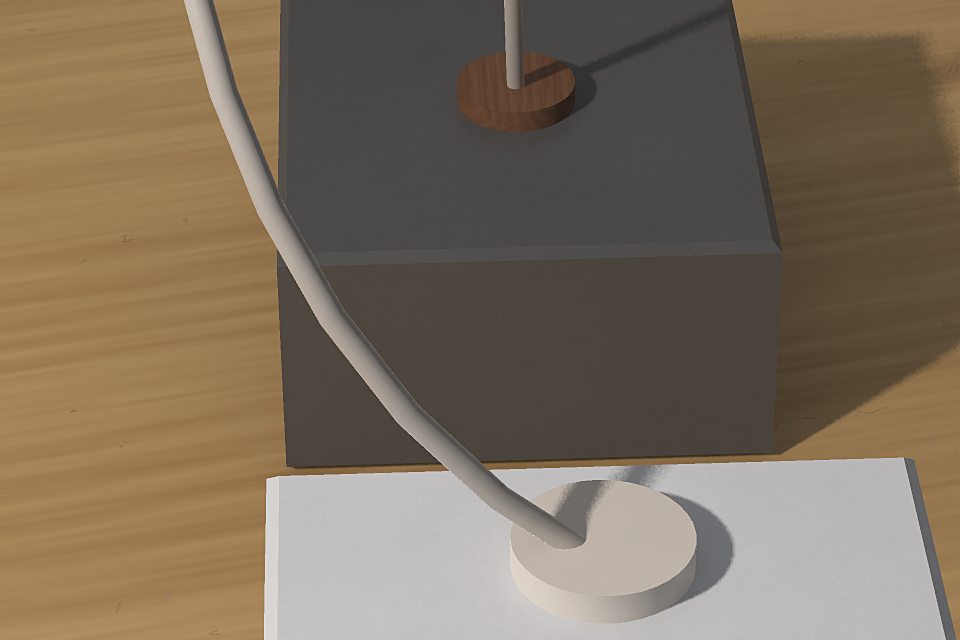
Let me know the depth of the spot at pixel column 409, row 174.
1: 731 mm
2: 200 mm
3: 475 mm
4: 308 mm
Answer: 1
what's the gap in depth from the spot at pixel column 524, row 302 to the spot at pixel column 852, row 50
1: 35 mm
2: 76 mm
3: 166 mm
Answer: 3
From the camera's viewpoint, is the spot at pixel column 768, row 134 closer in than the spot at pixel column 362, row 390?
1: Yes
2: No
Answer: 2
Which one is farther, camera-wise: the spot at pixel column 149, row 603 or the spot at pixel column 690, row 478?
1: the spot at pixel column 690, row 478
2: the spot at pixel column 149, row 603
Answer: 2
How far do you reckon the spot at pixel column 362, row 390 is from the spot at pixel column 524, row 302?
1: 64 mm
2: 40 mm
Answer: 2
